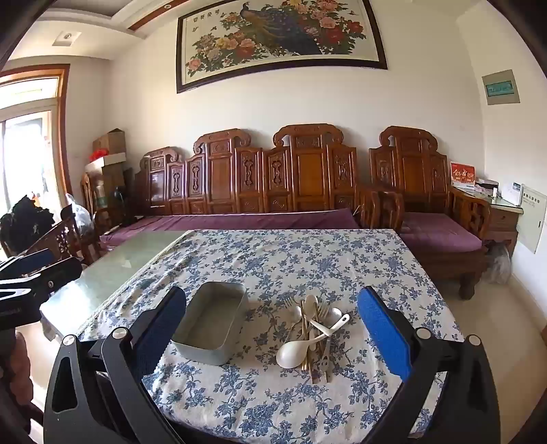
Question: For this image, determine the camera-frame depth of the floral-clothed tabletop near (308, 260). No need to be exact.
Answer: about 681mm

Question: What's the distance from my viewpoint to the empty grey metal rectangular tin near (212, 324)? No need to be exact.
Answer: about 441mm

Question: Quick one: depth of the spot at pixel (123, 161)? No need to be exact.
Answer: about 1746mm

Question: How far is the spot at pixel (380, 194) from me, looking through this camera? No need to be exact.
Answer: about 963mm

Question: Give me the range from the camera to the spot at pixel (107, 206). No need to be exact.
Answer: about 1587mm

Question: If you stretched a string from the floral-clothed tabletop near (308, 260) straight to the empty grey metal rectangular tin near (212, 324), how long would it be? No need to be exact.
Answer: about 372mm

